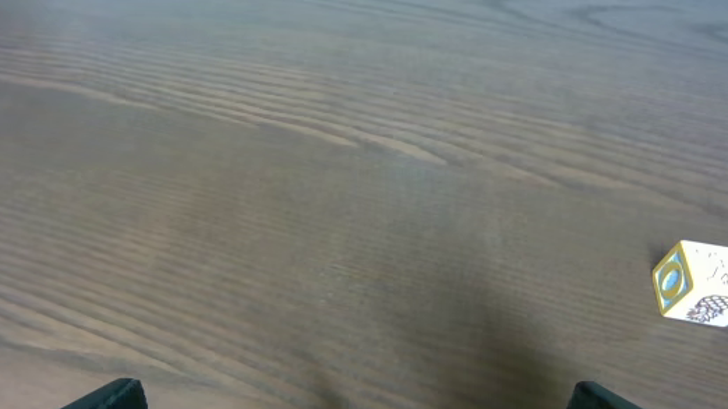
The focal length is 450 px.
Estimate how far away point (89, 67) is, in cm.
38.0
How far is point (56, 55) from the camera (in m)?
0.392
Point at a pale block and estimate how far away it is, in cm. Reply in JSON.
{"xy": [706, 284], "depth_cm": 21.0}
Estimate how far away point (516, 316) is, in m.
0.235
